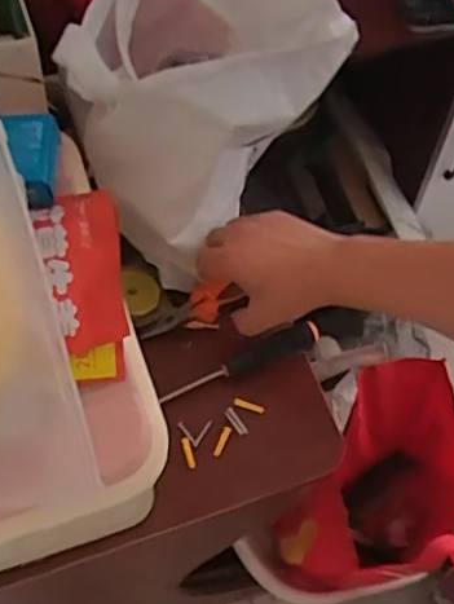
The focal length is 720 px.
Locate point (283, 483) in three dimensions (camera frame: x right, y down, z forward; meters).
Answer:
(0.053, 0.170, 0.669)

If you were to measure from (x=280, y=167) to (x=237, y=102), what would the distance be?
0.779 metres

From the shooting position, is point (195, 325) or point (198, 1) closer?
point (198, 1)

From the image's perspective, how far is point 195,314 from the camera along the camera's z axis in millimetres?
698

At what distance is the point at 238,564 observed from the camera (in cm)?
105.7

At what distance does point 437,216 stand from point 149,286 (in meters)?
0.820

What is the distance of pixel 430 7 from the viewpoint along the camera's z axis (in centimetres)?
92.6

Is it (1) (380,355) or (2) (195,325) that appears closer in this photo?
(2) (195,325)

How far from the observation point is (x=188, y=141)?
56.3 centimetres

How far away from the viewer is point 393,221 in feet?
4.387

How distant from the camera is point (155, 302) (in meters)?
0.716

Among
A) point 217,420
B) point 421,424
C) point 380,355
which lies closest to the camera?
point 217,420

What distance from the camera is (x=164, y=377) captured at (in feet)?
2.245

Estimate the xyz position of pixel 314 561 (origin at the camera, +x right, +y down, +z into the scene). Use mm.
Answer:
(117, 345, 940)

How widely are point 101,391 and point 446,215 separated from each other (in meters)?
1.080

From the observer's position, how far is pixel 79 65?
530 mm

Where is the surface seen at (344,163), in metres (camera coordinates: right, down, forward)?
(0.208, -0.244, 1.289)

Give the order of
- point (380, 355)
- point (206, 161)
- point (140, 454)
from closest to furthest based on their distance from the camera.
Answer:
point (140, 454)
point (206, 161)
point (380, 355)

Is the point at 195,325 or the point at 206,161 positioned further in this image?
the point at 195,325

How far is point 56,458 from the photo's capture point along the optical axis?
42.9 cm

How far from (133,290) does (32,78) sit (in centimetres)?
21.6

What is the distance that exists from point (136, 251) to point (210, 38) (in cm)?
21.5

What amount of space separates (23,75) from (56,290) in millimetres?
219
